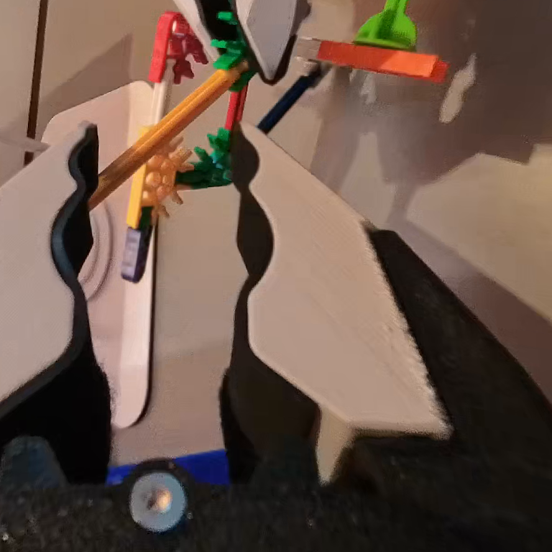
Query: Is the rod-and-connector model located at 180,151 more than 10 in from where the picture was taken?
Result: Nope
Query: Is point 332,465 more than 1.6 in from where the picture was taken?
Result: Yep
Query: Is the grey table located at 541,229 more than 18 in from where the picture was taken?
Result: Nope
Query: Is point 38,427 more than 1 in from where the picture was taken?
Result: Yep
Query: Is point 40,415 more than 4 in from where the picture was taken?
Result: Nope
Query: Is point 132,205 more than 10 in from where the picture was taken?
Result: Nope
